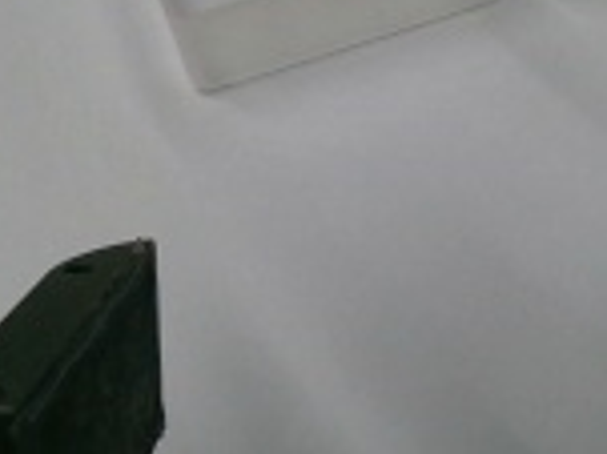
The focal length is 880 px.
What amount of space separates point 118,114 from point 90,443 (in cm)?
10.9

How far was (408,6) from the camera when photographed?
180mm

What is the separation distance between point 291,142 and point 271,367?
4.8 cm

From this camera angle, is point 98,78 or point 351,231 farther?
point 98,78

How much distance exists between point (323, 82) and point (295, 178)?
0.083 feet

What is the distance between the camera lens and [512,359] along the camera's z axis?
13.4 cm

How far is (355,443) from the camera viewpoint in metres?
0.129

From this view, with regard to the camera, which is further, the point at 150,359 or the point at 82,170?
the point at 82,170

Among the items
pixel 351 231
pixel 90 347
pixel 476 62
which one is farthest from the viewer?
pixel 476 62

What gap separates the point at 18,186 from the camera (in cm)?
17.0

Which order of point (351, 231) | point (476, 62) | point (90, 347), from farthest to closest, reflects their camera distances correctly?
point (476, 62) → point (351, 231) → point (90, 347)

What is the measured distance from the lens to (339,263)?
5.86 inches

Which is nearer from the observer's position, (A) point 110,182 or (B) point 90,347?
(B) point 90,347

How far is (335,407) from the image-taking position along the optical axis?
133mm

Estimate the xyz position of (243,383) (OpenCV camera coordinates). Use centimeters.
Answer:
(-0.9, 2.5, 13.8)

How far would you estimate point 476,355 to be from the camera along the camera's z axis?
0.443 ft

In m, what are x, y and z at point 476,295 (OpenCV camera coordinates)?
(0.028, 0.011, 0.142)

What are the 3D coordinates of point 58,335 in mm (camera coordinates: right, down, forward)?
(-21, 10, 78)

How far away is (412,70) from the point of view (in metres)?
0.175

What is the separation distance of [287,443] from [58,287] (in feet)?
0.182

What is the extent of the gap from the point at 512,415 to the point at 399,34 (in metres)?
0.088

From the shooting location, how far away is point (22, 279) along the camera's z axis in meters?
0.156

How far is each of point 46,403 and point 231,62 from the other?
0.385ft
